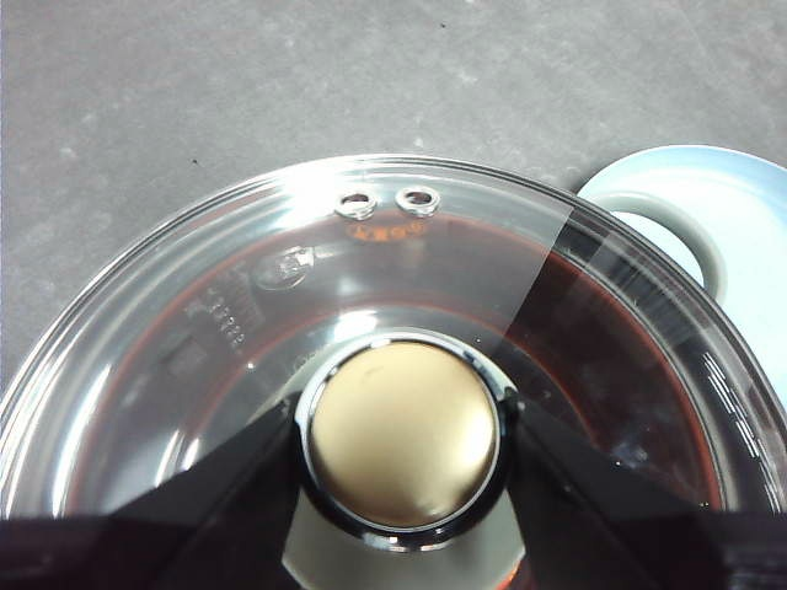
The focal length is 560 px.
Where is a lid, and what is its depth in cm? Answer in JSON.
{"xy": [397, 289], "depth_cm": 24.1}
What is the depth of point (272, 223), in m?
0.218
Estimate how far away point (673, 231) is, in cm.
23.5
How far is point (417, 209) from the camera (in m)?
0.217
